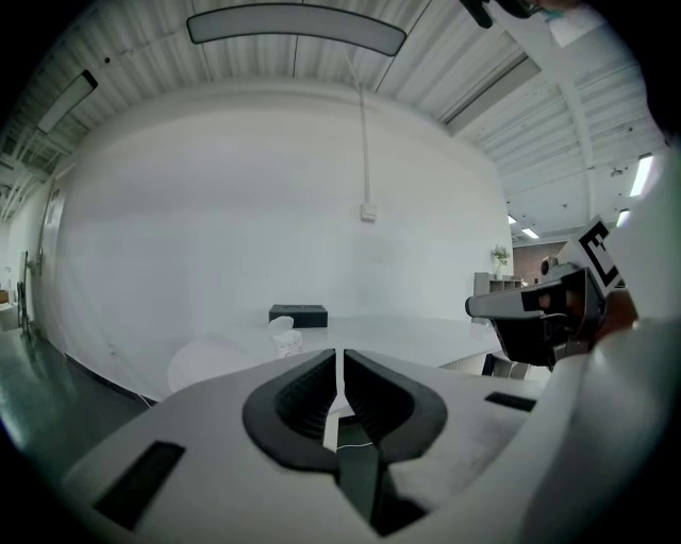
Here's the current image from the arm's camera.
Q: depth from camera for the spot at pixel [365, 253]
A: 33.6 inches
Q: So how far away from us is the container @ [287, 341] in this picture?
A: 13.5 inches
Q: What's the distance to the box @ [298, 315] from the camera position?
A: 24.5 inches
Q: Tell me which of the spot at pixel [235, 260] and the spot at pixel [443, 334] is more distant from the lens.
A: The spot at pixel [235, 260]
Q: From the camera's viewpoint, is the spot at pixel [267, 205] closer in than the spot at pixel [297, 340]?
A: No
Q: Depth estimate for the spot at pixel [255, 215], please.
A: 27.8 inches
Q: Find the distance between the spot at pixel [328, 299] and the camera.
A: 31.7 inches
